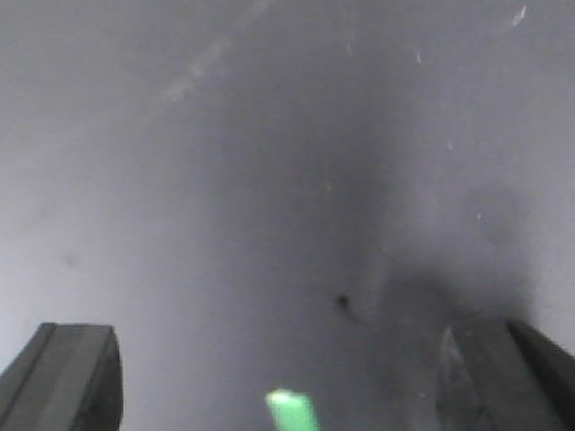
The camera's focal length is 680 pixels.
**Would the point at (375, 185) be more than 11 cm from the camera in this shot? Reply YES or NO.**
YES

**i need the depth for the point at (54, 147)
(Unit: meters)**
0.251 m

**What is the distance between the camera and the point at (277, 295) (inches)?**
8.5 in

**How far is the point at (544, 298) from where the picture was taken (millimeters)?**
192 mm

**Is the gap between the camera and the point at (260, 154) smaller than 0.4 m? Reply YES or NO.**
YES

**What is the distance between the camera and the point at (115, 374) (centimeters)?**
11.2 cm

